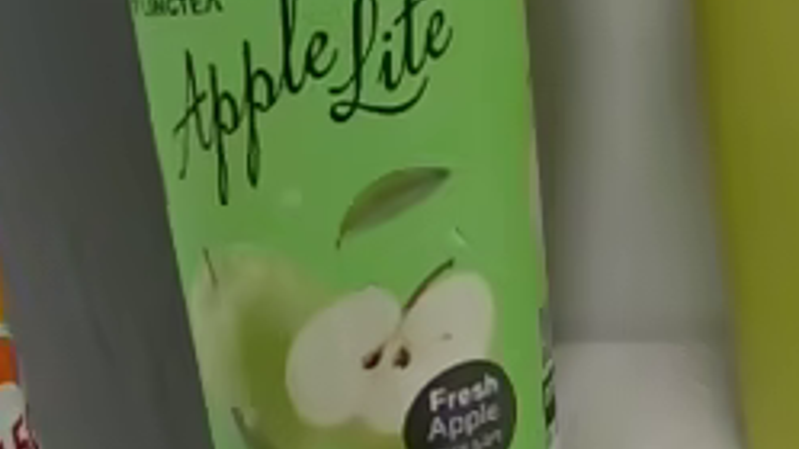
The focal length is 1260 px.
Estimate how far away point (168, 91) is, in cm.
19.3
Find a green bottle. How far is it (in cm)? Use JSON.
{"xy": [332, 36], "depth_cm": 17.9}
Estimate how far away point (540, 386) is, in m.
0.218
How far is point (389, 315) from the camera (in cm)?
19.5
